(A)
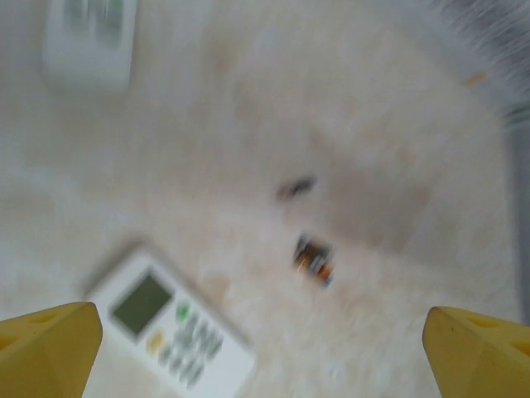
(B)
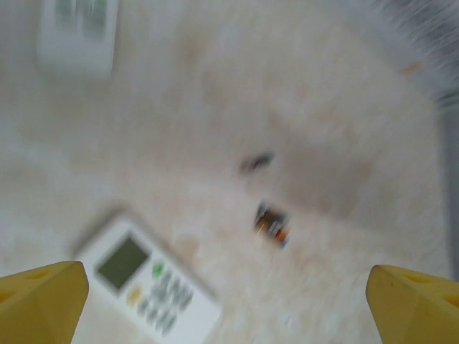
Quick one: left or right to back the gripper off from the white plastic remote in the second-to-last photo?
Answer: Right
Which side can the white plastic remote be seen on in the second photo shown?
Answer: Left
